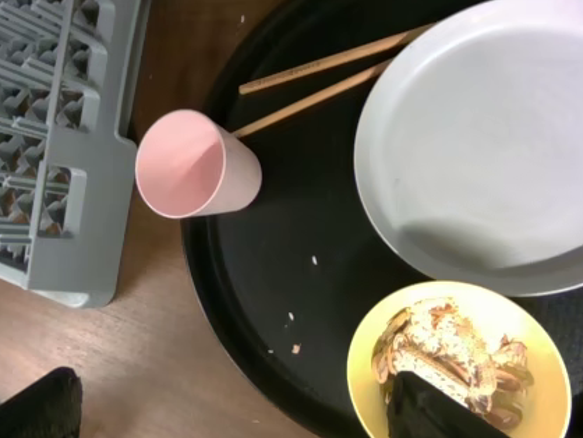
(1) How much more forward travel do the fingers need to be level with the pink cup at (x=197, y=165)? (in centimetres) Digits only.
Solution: 27.8
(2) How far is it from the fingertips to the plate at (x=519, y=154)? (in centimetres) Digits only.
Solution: 28.4
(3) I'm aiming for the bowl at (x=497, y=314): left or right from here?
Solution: right
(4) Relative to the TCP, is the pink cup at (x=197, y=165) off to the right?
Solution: no
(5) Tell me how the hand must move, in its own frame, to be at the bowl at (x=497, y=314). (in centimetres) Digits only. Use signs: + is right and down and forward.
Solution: [16.2, 9.2, 15.9]
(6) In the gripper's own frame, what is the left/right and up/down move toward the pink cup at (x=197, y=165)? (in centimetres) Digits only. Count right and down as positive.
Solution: [-2.9, 3.4]
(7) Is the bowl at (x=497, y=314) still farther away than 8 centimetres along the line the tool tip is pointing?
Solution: yes
